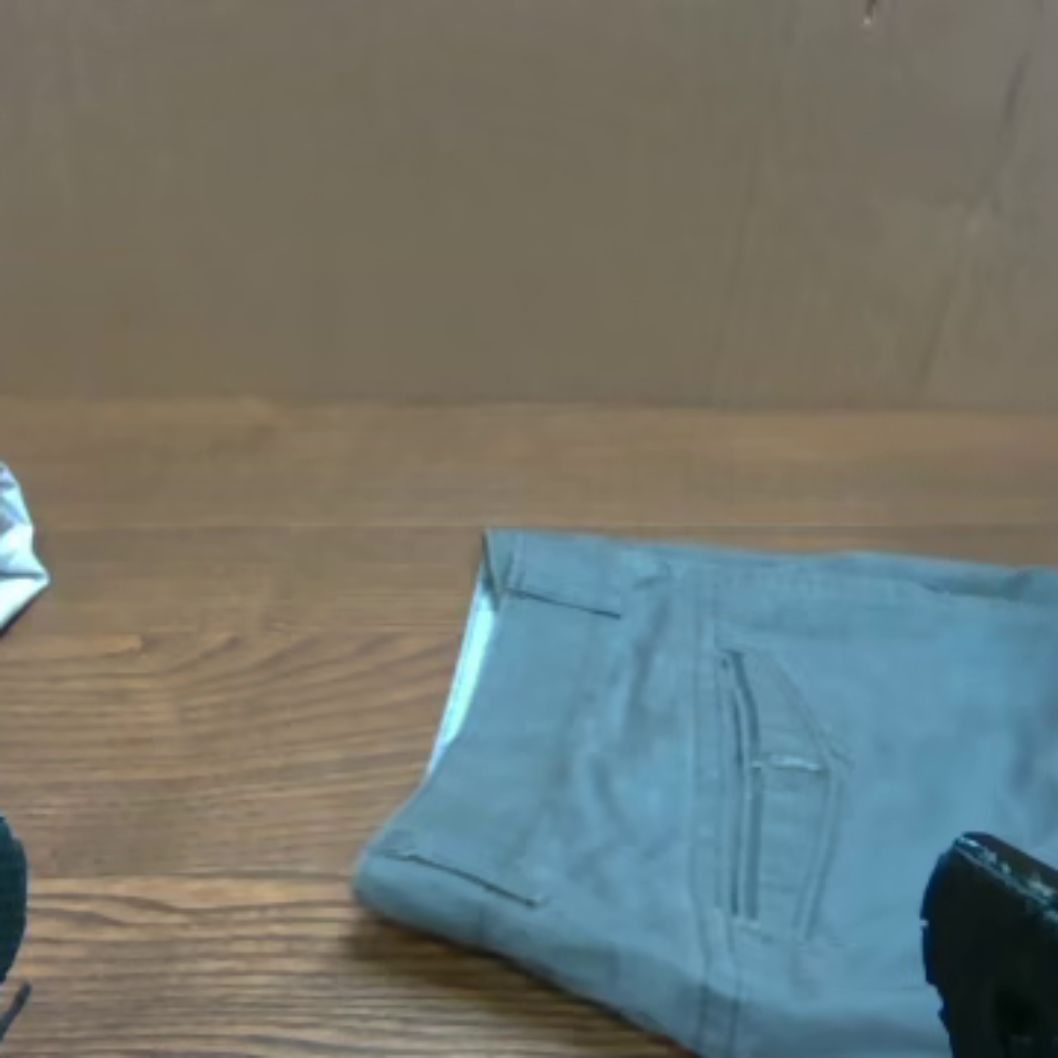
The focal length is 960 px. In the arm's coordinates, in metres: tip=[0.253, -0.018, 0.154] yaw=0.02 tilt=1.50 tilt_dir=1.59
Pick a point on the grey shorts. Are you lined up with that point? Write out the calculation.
Grey shorts: pixel (745, 721)
Going straight down, the gripper lands: below the picture
Gap right in the picture ≈ 0.109 m
Gap up in the picture ≈ 0.209 m
Picture right, in the arm's axes = (cos(yaw), sin(yaw)) = (cos(0.02), sin(0.02)) = (1.000, 0.020)
Picture up, in the arm's axes = (-sin(yaw), cos(yaw)) = (-0.020, 1.000)
Move = gap right × picture right + gap up × picture up = 0.109 × (1.000, 0.020) + 0.209 × (-0.020, 1.000) = (0.105, 0.211) m
Target = tip + move = (0.253, -0.018) + (0.105, 0.211) = (0.358, 0.193) m
Distance to move = √(0.105² + 0.211²) = 0.236 m
Lined up (within 0.02 m)? 0.236 ≥ 0.02, so no
